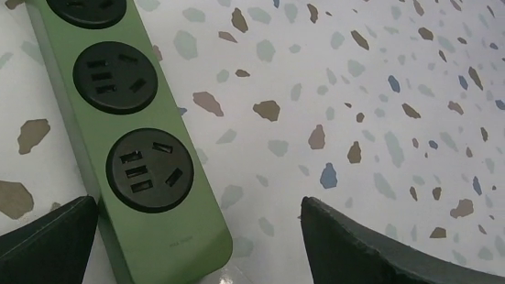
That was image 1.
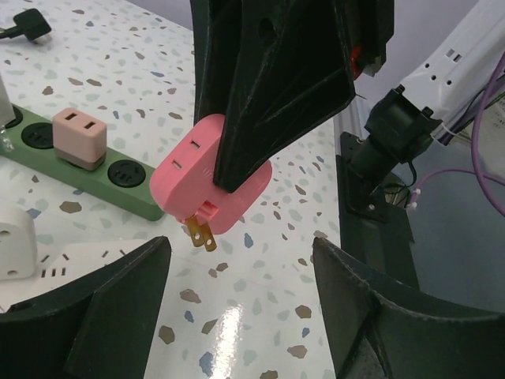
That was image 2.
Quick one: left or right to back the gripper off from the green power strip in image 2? right
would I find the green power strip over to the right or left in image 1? left
